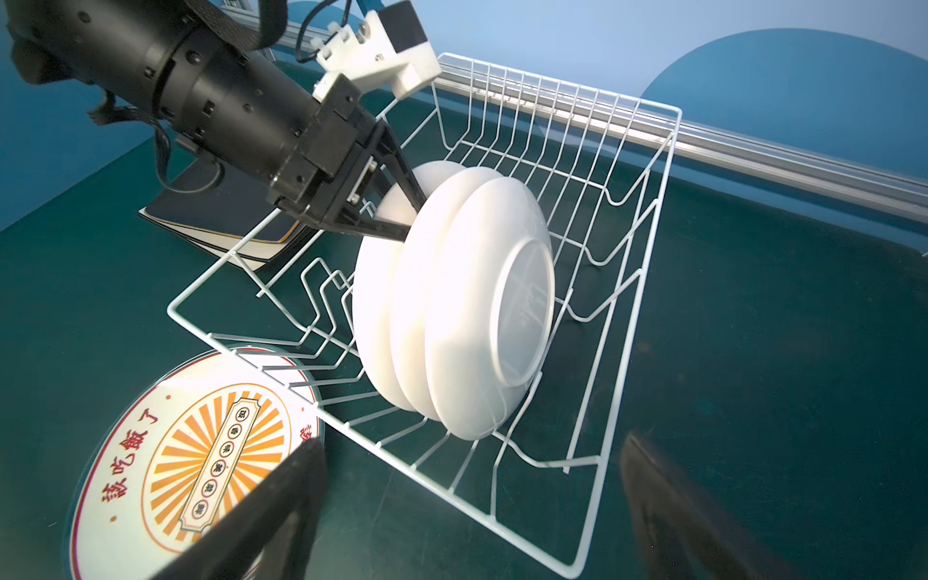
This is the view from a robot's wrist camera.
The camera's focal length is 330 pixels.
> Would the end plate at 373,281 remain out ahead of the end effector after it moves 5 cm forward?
yes
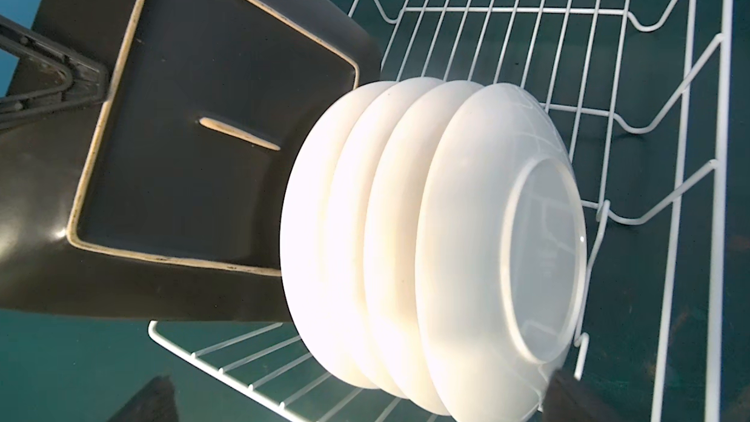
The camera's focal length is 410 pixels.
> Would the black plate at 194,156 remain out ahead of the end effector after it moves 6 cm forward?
yes
